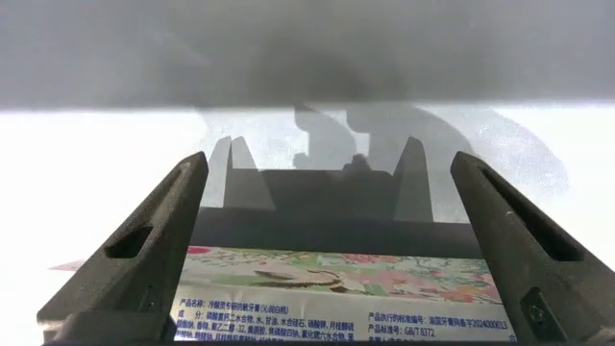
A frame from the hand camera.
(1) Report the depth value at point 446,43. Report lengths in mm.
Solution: 162 mm
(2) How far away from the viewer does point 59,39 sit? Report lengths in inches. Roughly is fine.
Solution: 7 in
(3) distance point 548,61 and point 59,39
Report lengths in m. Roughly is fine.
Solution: 0.27 m
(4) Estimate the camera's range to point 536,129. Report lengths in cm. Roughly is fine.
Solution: 15 cm
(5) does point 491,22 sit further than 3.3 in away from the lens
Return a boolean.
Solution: True
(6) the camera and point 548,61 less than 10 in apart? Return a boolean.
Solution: True
